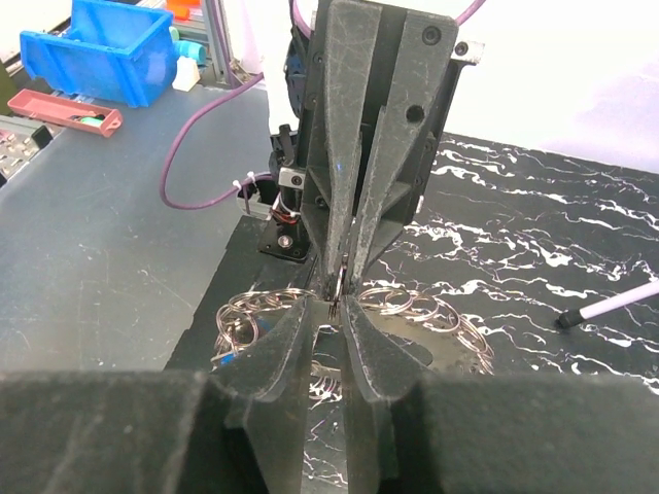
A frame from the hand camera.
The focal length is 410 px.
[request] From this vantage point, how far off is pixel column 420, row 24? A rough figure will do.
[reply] ~16 cm
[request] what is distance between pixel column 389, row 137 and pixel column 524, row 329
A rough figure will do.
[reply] ~42 cm
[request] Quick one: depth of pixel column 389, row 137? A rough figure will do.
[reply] ~16 cm
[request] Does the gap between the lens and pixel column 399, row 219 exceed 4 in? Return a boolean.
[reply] True
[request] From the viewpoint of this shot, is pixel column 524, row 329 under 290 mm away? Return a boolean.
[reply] False
